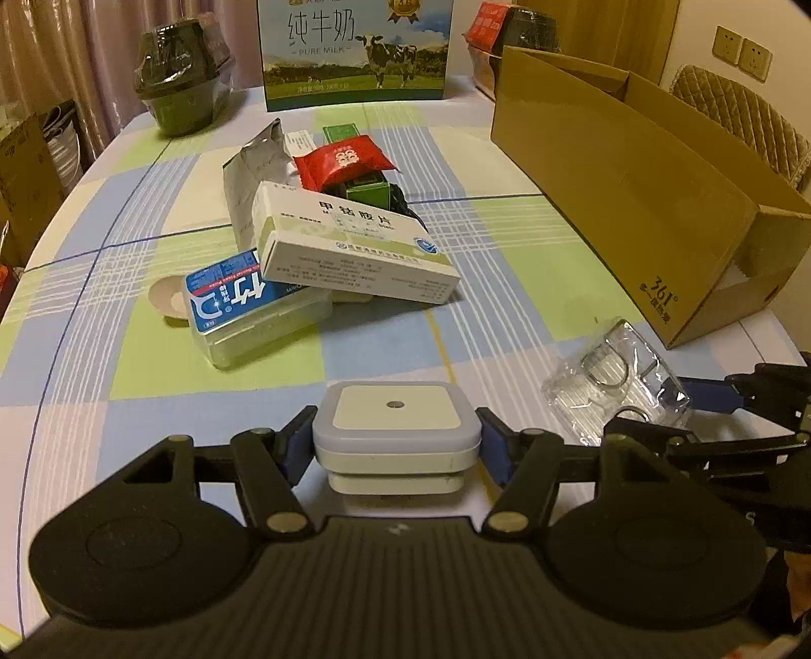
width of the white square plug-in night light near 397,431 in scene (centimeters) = 5.4
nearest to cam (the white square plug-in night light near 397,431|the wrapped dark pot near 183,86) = white square plug-in night light
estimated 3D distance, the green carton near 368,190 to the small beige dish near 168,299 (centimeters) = 16.3
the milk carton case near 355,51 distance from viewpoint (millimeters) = 429
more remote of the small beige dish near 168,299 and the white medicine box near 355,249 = small beige dish
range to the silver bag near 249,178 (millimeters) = 264
